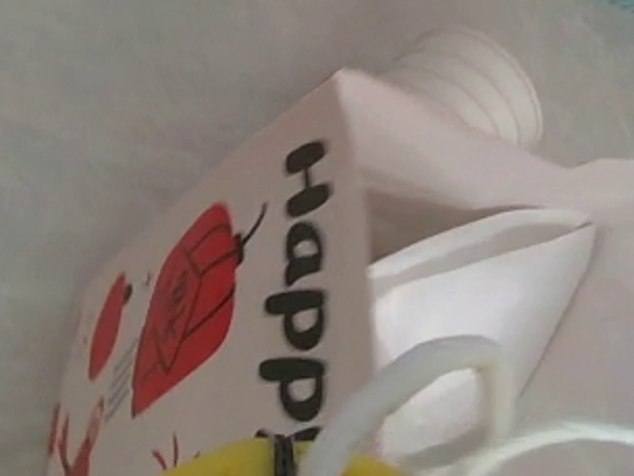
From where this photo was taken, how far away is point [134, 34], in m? 0.421 m
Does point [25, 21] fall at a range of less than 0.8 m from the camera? yes
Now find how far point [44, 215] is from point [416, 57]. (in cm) 20.4 cm
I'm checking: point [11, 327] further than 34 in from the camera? no
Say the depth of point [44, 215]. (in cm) 38.0 cm
